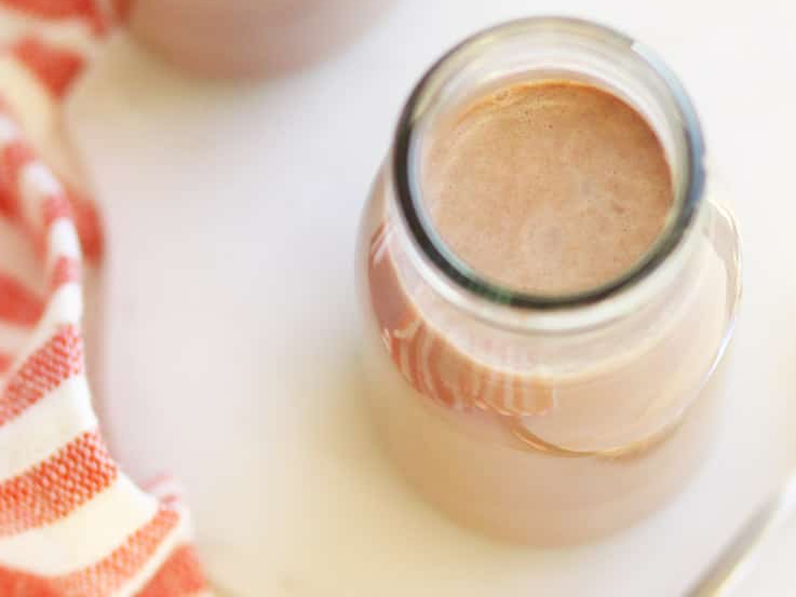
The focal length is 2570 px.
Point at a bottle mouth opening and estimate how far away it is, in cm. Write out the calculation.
Location: (550, 62)
Opposite edges: (391, 157), (695, 116)
Size in the image = sqrt((695 - 391)**2 + (157 - 116)**2) = 307 px
Actual size ~ 4.8 cm
Distance = focal length * actual size / size in the image = 2570 * 4.8 / 307 = 40.2 cm
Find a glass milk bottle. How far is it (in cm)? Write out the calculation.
Location: (540, 352)
Opposite edges: (544, 18), (549, 543)
Size in the image = sqrt((549 - 544)**2 + (543 - 18)**2) = 525 px
Actual size ~ 8.3 cm
Distance = focal length * actual size / size in the image = 2570 * 8.3 / 525 = 40.6 cm
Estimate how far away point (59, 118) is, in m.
0.489
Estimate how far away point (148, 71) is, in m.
0.490
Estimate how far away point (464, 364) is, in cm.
39.8
